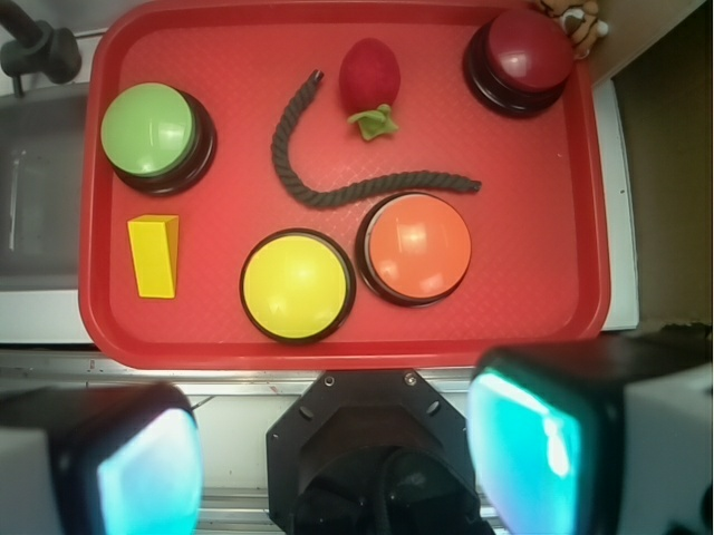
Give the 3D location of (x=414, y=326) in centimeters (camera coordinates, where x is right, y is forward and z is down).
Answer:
(5.8, 28.1, 4.1)

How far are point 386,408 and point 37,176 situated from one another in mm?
333

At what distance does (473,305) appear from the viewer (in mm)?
283

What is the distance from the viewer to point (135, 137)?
25.1 cm

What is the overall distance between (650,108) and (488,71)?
0.142 metres

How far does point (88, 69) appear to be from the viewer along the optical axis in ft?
0.949

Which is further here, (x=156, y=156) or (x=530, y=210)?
(x=530, y=210)

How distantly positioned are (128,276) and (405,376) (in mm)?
223

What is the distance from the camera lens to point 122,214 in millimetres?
281

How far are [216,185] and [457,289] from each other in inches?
8.00

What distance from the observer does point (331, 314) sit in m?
0.248

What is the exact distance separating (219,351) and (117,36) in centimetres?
26.9

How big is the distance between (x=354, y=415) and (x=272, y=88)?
0.254 metres

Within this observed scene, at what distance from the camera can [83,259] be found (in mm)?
265

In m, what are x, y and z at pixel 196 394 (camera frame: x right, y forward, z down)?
(-0.107, 0.274, 0.092)

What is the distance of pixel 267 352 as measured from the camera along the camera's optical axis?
26.8 cm

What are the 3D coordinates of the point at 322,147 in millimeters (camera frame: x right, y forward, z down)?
(-13, 287, -98)

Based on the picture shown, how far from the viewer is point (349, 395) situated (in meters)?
0.262

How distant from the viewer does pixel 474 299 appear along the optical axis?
284mm
